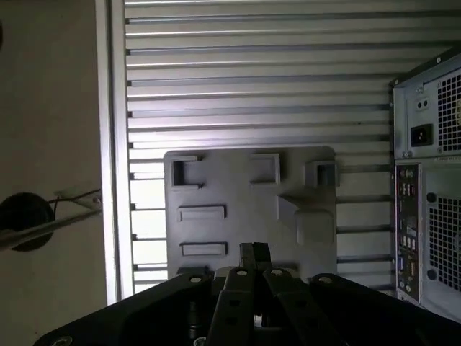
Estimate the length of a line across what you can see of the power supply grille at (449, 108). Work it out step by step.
Actual size ≈ 7.4 cm
Opposite edges: (449, 78), (449, 151)
Size in the image = 151 - 78 = 73 px
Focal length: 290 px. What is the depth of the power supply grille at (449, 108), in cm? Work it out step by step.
Distance from the camera = focal length × actual size / size in the image = 290 × 7.4 / 73 = 29.4 cm
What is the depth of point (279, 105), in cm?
36.4
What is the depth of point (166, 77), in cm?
36.3
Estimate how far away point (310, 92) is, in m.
0.36
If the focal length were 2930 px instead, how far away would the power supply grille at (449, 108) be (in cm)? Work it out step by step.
Distance from the camera = focal length × actual size / size in the image = 2930 × 7.4 / 73 = 297.0 cm
